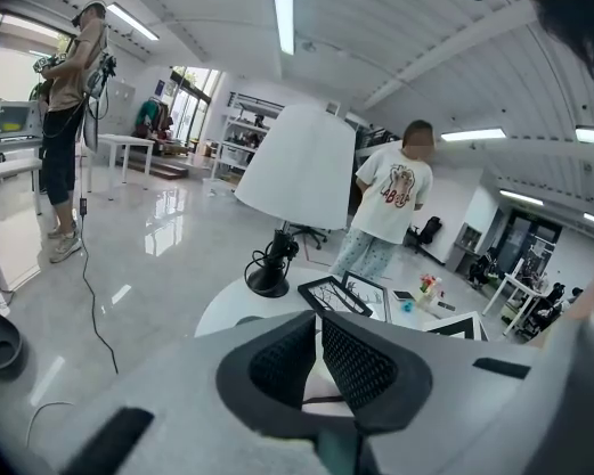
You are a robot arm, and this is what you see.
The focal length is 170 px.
Please give distance of the point at (444, 227) from the point at (208, 202). [metres] Round it. Tell me briefly.
Just about 5.5 m.

The point at (330, 138) or the point at (387, 87): which one is nearer the camera? Tell me briefly.
the point at (330, 138)

Need to know the nearer one: the point at (188, 172) or the point at (238, 330). Tell me briefly.
The point at (238, 330) sits closer.

how far the point at (188, 172) from the point at (330, 138)
[metres] Round it. Tell me briefly.
Best guess: 4.4 m.

